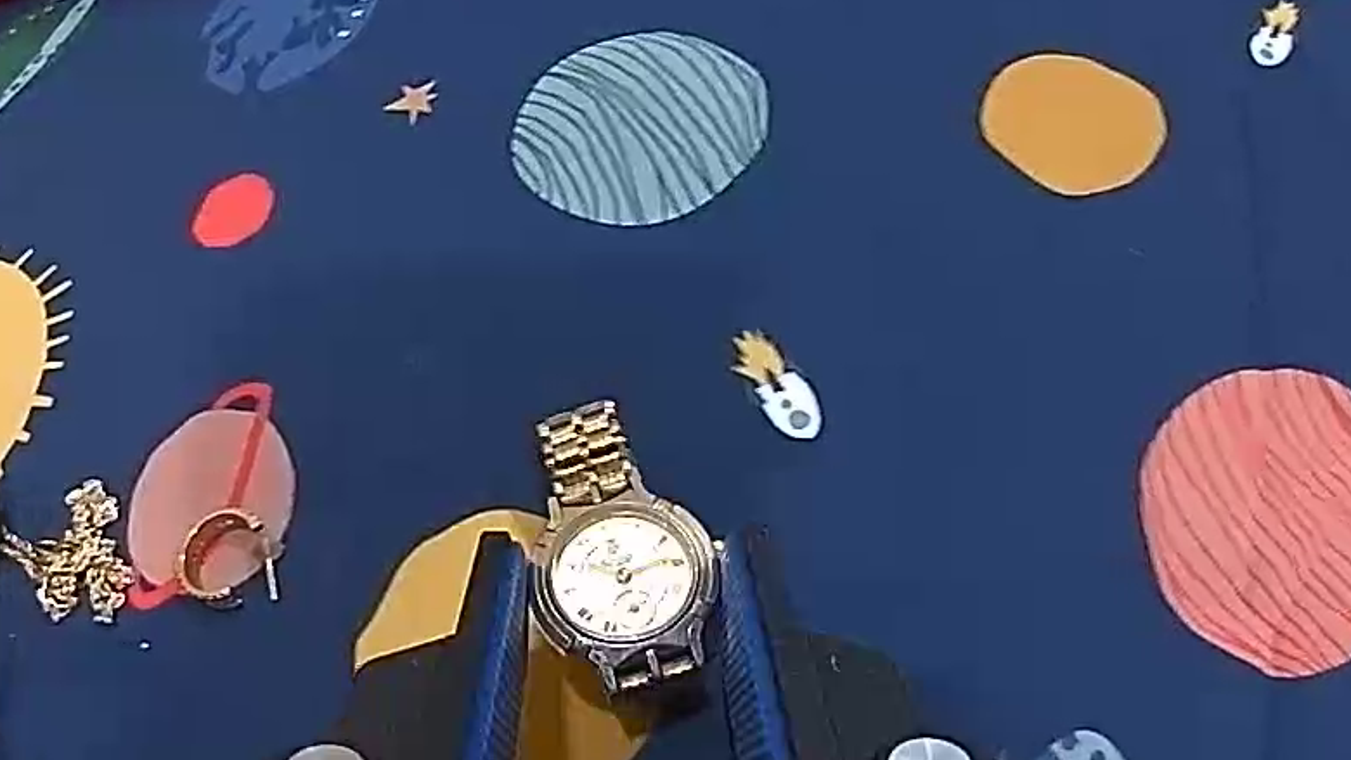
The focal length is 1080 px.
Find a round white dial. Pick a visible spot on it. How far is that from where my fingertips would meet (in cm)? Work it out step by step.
Where the fingertips would meet: pixel (633, 600), depth ~ 12.9 cm
Round white dial: pixel (622, 580), depth ~ 12.3 cm
Forward = object depth - fingertip depth = 12.3 - 12.9 = -0.6 cm
Right of the fingertips ~ -0.1 cm
Down from the fingertips ~ -0.4 cm
Distance = sqrt(forward**2 + right**2 + down**2) = sqrt((-0.6)**2 + (-0.1)**2 + (-0.4)**2) = 0.7 cm
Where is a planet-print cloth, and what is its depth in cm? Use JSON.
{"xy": [1085, 128], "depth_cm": 17.9}
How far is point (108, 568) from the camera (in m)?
0.17
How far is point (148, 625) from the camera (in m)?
0.16
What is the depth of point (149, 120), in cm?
23.9
